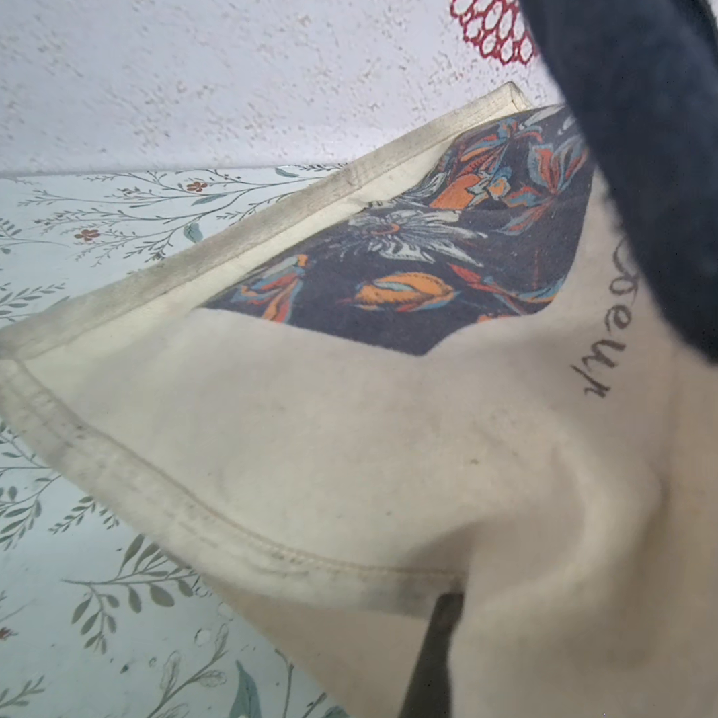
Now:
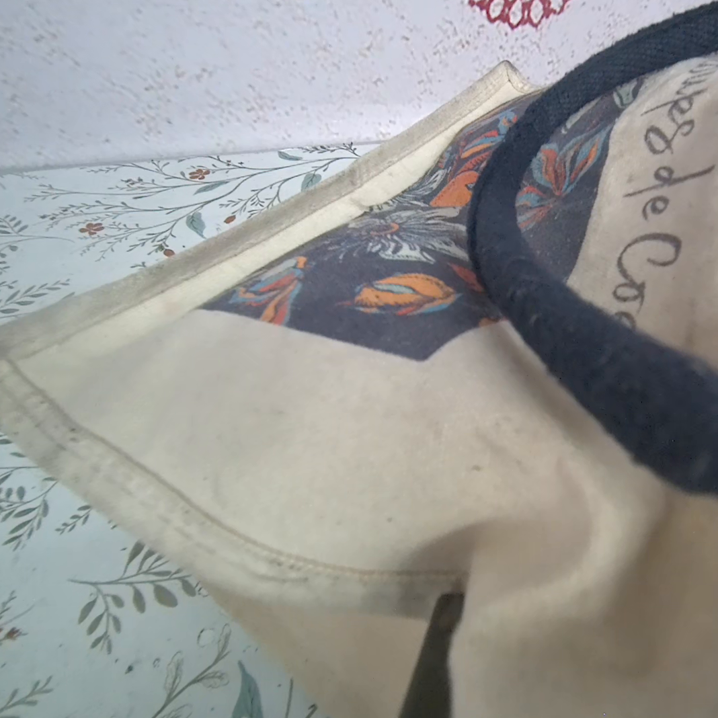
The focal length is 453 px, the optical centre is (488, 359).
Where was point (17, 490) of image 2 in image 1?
[9, 490]
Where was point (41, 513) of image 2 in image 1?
[33, 513]
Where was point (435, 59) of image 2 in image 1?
[430, 88]
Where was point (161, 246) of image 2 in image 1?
[157, 254]
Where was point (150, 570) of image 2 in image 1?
[147, 570]
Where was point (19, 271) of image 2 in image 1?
[12, 274]
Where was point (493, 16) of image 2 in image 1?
[486, 52]
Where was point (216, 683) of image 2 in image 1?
[214, 682]
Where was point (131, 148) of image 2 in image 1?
[127, 158]
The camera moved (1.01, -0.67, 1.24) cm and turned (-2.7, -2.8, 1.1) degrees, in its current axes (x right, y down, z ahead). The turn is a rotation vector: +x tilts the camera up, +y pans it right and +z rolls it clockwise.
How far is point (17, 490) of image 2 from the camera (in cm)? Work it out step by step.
Match in image 1: (9, 490)
Lens distortion: small, but non-square pixels can throw off triangulation
Depth by eye ≈ 22.6 cm
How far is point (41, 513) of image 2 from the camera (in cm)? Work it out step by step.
Match in image 1: (33, 513)
Lens distortion: small, but non-square pixels can throw off triangulation
Depth by eye ≈ 22.1 cm
